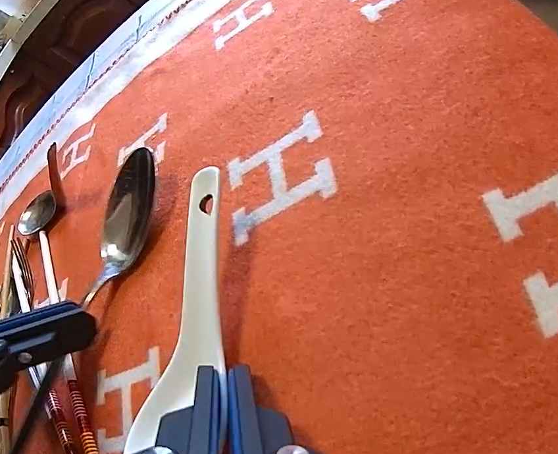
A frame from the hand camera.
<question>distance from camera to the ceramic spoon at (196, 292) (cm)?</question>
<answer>Around 13.1 centimeters</answer>
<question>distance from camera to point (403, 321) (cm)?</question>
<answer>Around 10.7 centimeters</answer>
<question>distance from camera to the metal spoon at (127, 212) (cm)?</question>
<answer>Around 18.7 centimeters</answer>
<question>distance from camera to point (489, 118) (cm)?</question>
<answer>Around 11.8 centimeters</answer>
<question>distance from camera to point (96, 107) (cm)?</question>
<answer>Around 32.7 centimeters</answer>
